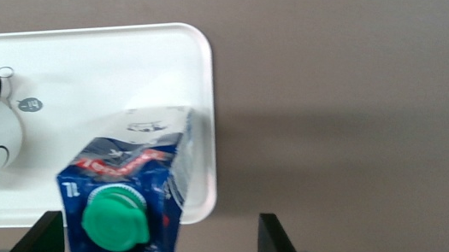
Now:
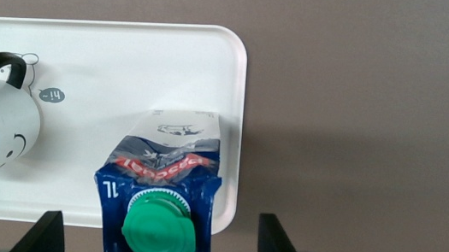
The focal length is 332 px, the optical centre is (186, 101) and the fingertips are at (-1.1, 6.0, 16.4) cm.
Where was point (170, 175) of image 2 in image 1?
[128, 171]
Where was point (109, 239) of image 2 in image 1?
[74, 234]
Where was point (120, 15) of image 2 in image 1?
[86, 22]
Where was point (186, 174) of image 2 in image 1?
[139, 169]
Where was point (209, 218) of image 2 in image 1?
[162, 207]
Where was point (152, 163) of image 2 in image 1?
[115, 161]
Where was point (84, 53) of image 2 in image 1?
[56, 61]
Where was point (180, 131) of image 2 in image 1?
[149, 128]
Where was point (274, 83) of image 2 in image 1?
[241, 72]
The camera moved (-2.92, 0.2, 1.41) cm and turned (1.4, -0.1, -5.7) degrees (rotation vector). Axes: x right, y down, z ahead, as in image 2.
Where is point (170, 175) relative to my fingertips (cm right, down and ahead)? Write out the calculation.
Match in image 1: (128, 171)
Lens distortion: small
Corrected for the turn = (128, 171) rotated by (-1.4, 0.1, 5.7) degrees = (121, 173)
Shift in x = 121 - 170 = -49 px
Pixels from centre = 121 - 186 = -65 px
Depth = (focal length × move right - pixels from centre × move ahead) / shift = (332 × (-2.92) - (-65) × 1.41) / (-49) = (-969.44 - (-91.65)) / (-49) = -877.79 / (-49) = 17.9 cm
Right of the camera = (x - centre x) × depth / focal length = (170 - 186) × 17.9 / 332 = -0.9 cm
Down from the camera = (y - centre y) × depth / focal length = (175 - 101) × 17.9 / 332 = 4.0 cm
From the fingertips = (right, down, depth) - fingertips = (-0.9, 4.0, 17.9) - (-1.1, 6.0, 16.4) = (0.2, -2.0, 1.5) cm
Between the fingers? no
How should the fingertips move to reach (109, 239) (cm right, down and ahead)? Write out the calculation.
Match in image 1: (74, 234)
Lens distortion: small
Corrected for the turn = (74, 234) rotated by (-1.4, 0.1, 5.7) degrees = (60, 231)
Shift in x = 60 - 109 = -49 px
Pixels from centre = 60 - 186 = -126 px
Depth = (focal length × move right - pixels from centre × move ahead) / shift = (332 × (-2.92) - (-126) × 1.41) / (-49) = (-969.44 - (-177.66)) / (-49) = -791.78 / (-49) = 16.2 cm
Right of the camera = (x - centre x) × depth / focal length = (109 - 186) × 16.2 / 332 = -3.8 cm
Down from the camera = (y - centre y) × depth / focal length = (239 - 101) × 16.2 / 332 = 6.7 cm
From the fingertips = (right, down, depth) - fingertips = (-3.8, 6.7, 16.2) - (-1.1, 6.0, 16.4) = (-2.7, 0.7, -0.2) cm
Between the fingers? maybe
